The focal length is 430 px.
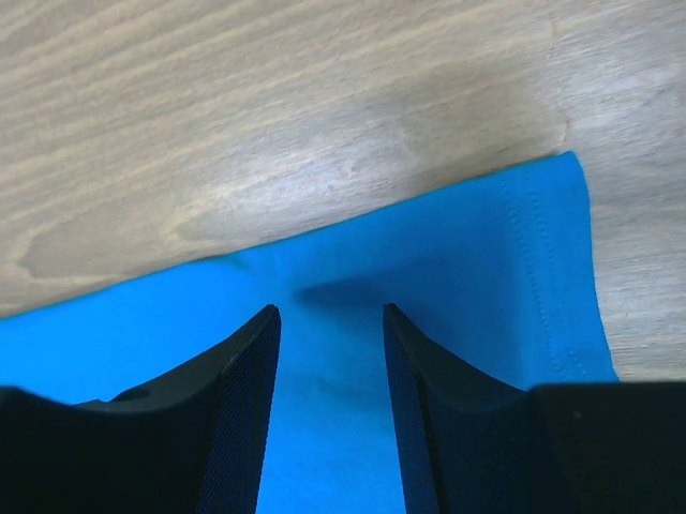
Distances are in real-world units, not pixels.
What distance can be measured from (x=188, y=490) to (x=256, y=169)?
12.3 centimetres

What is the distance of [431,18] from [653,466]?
0.449ft

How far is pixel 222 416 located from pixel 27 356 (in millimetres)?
222

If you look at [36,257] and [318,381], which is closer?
[318,381]

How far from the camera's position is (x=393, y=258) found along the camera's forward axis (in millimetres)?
155

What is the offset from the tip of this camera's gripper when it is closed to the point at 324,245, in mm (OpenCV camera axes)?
(-3, -25, 14)

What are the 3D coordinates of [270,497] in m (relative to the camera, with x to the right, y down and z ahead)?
(-0.038, 0.120, 0.213)

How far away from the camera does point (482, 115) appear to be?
13.5 centimetres

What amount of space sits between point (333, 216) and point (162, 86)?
3.43 inches

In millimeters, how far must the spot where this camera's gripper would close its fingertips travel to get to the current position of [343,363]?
34

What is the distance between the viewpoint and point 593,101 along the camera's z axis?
0.410ft

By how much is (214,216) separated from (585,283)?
0.141m

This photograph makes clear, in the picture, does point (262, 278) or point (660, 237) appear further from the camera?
point (262, 278)

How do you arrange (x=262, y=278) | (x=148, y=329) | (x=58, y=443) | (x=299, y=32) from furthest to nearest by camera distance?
(x=148, y=329) → (x=262, y=278) → (x=299, y=32) → (x=58, y=443)

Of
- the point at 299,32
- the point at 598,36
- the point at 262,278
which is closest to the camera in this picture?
the point at 598,36

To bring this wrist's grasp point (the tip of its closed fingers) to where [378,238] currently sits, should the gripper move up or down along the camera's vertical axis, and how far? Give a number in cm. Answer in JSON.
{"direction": "up", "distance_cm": 2.7}

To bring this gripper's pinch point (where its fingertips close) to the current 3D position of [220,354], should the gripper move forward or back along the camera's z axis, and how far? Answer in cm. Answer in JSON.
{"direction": "back", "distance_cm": 5.0}

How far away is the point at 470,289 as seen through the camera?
15.0 cm

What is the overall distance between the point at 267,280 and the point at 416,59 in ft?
0.324

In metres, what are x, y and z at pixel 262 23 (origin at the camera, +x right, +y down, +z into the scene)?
(-0.029, -0.084, 0.149)

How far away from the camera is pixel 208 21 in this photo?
15.5 centimetres

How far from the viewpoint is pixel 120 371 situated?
0.214 m

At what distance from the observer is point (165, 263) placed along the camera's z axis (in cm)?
19.2

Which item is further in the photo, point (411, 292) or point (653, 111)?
point (411, 292)

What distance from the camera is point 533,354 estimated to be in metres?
0.150

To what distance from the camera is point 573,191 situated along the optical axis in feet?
0.431

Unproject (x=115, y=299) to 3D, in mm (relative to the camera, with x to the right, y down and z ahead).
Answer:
(-110, 19, 202)
